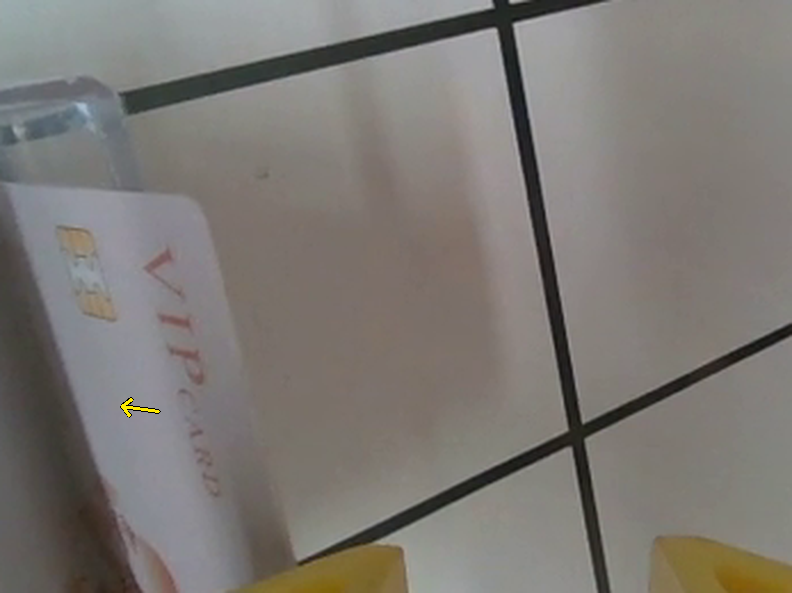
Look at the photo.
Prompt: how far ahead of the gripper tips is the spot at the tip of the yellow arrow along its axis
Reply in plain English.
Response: Around 2 cm forward.

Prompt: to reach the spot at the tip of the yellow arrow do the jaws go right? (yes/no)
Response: no

